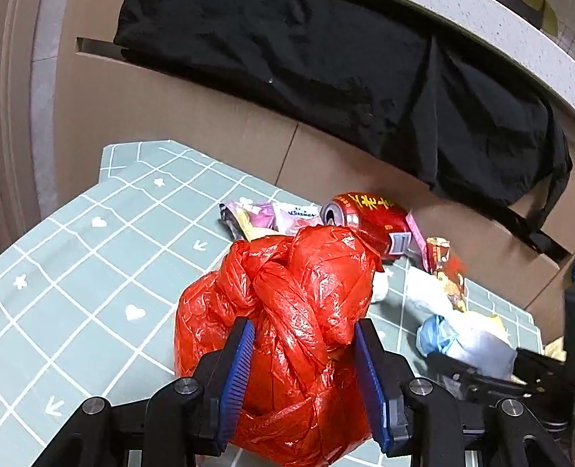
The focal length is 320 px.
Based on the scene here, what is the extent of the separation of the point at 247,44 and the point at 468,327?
383mm

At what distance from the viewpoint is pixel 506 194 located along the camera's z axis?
0.317 m

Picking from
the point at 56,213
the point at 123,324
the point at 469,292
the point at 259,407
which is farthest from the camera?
the point at 469,292

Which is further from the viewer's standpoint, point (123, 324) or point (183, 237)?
point (183, 237)

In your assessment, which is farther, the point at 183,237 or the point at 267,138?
the point at 267,138

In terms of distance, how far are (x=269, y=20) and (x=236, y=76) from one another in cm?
8.1

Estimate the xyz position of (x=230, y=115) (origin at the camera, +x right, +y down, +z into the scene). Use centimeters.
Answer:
(-7.7, -15.7, 39.7)

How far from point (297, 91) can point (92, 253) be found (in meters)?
0.274

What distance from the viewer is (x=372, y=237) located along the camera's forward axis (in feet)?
1.075

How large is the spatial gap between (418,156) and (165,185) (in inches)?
11.04

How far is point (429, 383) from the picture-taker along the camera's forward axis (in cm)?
7.3

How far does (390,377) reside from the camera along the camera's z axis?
7.9 cm

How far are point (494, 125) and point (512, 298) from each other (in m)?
0.272

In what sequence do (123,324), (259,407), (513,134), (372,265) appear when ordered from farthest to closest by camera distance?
(513,134)
(123,324)
(372,265)
(259,407)

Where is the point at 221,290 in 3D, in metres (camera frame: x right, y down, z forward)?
(-0.027, 0.023, 0.125)

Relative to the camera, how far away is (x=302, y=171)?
407mm

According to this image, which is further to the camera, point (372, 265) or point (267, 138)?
point (267, 138)

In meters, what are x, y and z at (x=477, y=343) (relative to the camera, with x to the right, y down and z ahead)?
(0.172, 0.099, 0.237)

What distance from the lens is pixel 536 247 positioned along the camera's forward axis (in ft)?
1.131

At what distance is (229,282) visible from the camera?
0.123m

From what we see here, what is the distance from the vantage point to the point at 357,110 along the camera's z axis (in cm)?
32.8

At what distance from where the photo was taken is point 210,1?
0.309 meters

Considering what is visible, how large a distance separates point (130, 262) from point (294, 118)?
0.836 feet
